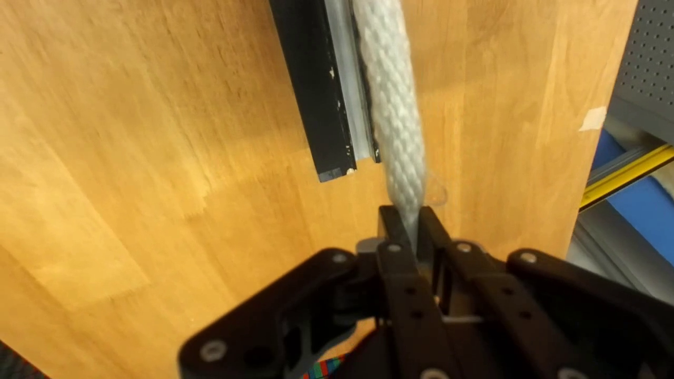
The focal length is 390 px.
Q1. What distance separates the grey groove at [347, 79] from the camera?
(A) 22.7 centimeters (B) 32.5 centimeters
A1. A

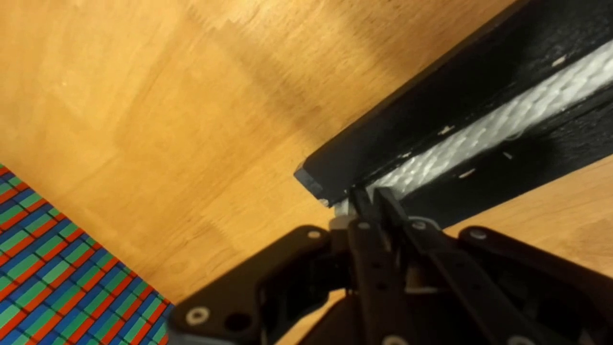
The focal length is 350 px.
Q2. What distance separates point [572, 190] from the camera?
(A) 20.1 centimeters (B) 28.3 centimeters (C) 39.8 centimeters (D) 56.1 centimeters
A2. A

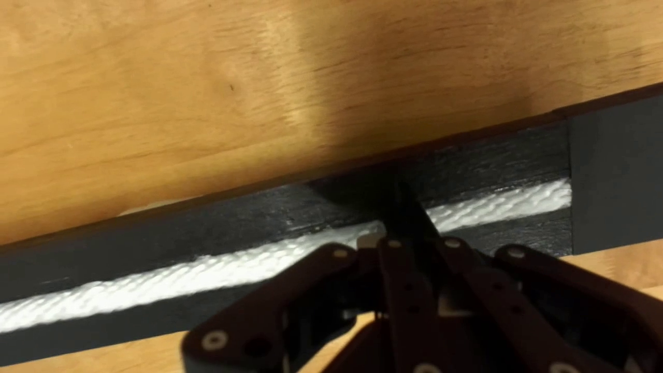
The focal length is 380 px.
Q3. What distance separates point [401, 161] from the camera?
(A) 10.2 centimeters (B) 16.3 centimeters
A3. B

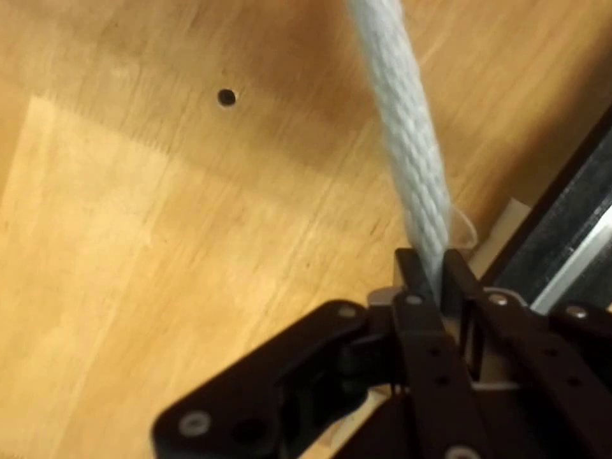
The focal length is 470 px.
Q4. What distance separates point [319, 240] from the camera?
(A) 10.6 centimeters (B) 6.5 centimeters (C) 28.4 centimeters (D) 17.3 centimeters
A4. C

